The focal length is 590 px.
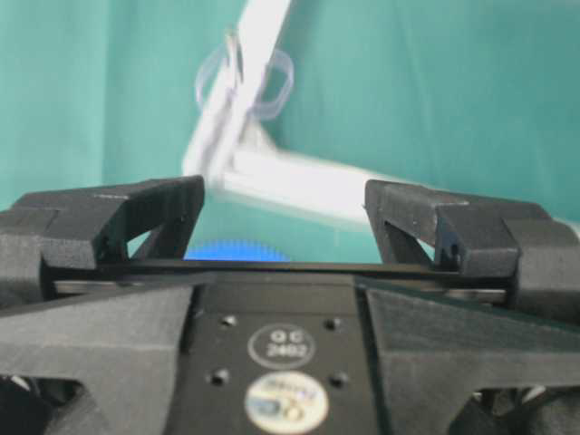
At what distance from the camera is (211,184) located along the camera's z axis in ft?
1.251

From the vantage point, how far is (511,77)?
41.5cm

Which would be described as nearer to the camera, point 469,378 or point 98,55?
point 469,378

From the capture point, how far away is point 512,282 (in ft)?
0.394

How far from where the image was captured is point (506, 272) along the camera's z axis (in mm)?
120

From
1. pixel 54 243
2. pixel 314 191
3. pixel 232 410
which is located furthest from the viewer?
pixel 314 191

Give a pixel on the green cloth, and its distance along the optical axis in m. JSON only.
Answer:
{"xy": [453, 91], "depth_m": 0.413}

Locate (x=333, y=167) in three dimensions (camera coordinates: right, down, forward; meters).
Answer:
(0.031, -0.039, 0.386)

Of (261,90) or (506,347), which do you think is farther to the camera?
(261,90)

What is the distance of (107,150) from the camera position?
389mm

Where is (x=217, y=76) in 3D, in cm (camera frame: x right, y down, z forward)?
(-4.7, -10.2, 40.1)

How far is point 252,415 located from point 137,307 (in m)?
0.030

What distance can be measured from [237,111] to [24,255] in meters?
0.287

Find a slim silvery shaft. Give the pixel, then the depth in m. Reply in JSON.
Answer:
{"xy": [234, 47], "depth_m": 0.397}

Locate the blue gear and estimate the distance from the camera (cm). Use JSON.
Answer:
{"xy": [237, 251], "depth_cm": 37.0}

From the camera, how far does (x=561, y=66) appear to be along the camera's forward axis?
417 mm

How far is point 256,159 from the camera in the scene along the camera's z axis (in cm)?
38.4

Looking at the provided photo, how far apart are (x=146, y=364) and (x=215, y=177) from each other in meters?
0.301

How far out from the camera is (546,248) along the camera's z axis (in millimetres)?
118

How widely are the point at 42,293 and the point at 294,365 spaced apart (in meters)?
0.058
